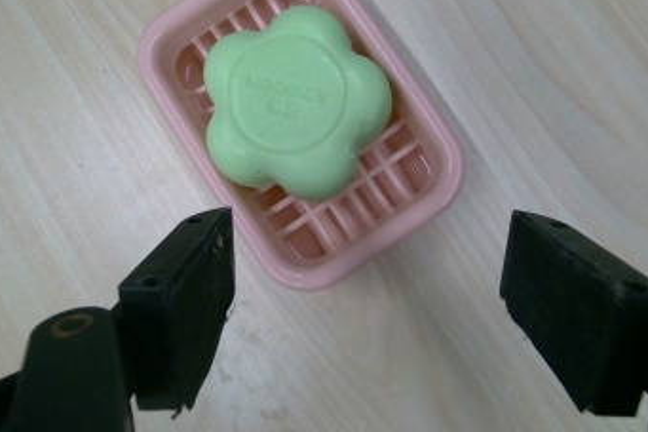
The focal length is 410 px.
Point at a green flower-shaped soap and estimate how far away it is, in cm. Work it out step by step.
Pixel: (297, 101)
Endpoints: (210, 149), (380, 69)
Apparent size = √((380 − 210)² + (149 − 69)²) = 188 px
Actual size ≈ 6.2 cm
Distance = focal length × actual size / apparent size = 410 × 6.2 / 188 = 13.5 cm
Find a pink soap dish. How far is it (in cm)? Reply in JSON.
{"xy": [426, 196], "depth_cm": 14.8}
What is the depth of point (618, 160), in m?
0.173
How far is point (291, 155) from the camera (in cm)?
13.1
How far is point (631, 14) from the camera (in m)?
0.175
